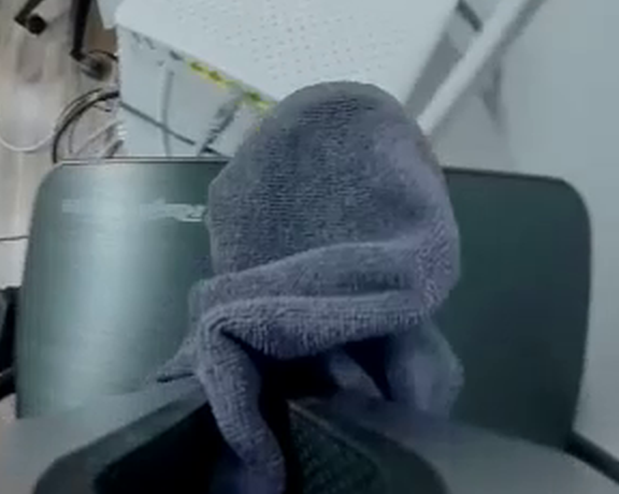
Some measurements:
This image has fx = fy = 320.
> Estimate the distance from the camera to the point at [491, 333]. Roughly is fine.
11 cm
> I need the actual distance from the point at [362, 50] to the point at [491, 333], not the on-screen one. Roughly is fine.
13 cm
> The point at [342, 389] — depth? Roughly is fine.
10 cm
> Say the depth of the point at [362, 50]. Roughly is fine.
14 cm
> Work out how much farther the point at [196, 140] lies from the camera than the point at [551, 179] does. Roughly is fine.
4 cm
